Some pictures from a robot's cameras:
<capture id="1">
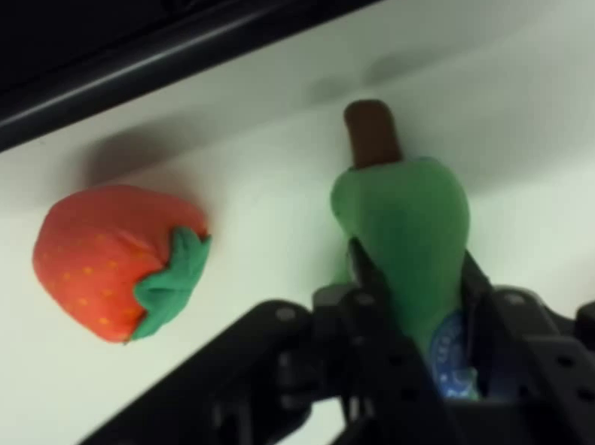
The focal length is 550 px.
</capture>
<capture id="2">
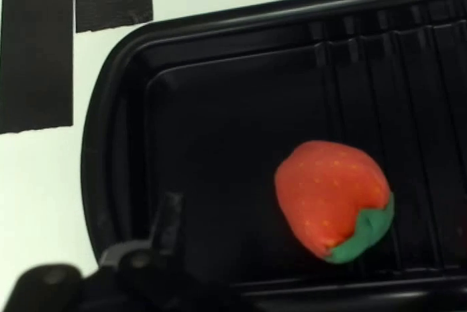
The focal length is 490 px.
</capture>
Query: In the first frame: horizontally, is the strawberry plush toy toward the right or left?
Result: Left.
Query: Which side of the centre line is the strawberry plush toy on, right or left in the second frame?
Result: Right.
